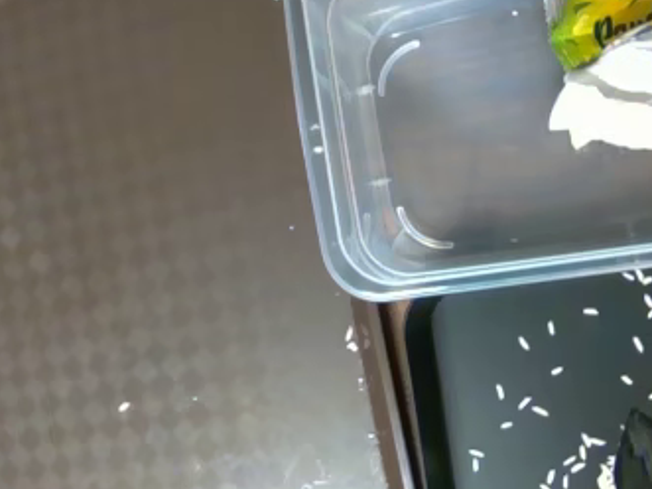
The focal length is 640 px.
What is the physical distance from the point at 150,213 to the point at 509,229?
18.4 cm

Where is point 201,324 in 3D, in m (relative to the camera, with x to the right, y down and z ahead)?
(-0.066, 0.042, 0.335)

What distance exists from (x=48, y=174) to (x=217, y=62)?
0.117 meters

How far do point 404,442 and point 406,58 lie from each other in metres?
0.184

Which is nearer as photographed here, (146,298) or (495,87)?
(495,87)

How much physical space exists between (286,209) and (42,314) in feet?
0.508

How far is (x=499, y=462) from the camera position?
0.304m

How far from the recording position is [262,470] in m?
0.328

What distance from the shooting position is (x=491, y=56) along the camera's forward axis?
298 mm

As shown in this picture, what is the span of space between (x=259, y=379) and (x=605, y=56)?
219 millimetres

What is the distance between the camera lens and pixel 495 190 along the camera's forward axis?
29.9 cm

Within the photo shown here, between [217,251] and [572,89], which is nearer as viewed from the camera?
[572,89]

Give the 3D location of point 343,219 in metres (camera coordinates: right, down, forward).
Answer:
(0.006, -0.008, 0.218)

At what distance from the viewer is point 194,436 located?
1.103ft

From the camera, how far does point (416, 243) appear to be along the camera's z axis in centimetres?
30.6

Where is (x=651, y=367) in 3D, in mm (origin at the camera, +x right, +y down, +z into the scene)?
(143, 54, 290)

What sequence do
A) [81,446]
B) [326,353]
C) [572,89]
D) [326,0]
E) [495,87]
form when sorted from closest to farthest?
[326,0]
[572,89]
[495,87]
[326,353]
[81,446]

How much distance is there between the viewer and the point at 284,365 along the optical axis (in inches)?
12.82

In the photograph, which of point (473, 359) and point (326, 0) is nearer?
point (326, 0)

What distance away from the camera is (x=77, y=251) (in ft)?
1.149

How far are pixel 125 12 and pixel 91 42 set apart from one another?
0.026 meters

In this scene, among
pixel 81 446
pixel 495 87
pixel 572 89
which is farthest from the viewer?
pixel 81 446

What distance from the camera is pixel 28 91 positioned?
0.357m
